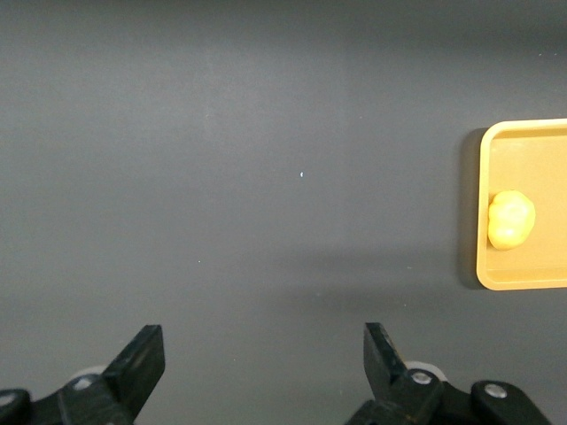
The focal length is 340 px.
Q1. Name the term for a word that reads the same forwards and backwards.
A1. A palindrome

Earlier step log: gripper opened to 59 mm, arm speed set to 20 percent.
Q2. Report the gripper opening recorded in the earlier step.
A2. 59 mm

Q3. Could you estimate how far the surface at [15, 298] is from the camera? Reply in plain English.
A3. 22.6 in from the camera.

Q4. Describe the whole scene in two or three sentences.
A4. A plain grey surface fills most of the view, with a yellow-orange tray partly cut off at the right edge. A rounded, lumpy yellow object sits in the tray. Two black gripper fingers with visible screws reach in from the bottom of the frame.

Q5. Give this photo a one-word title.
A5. Workspace

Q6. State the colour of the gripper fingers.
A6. The gripper fingers are black.

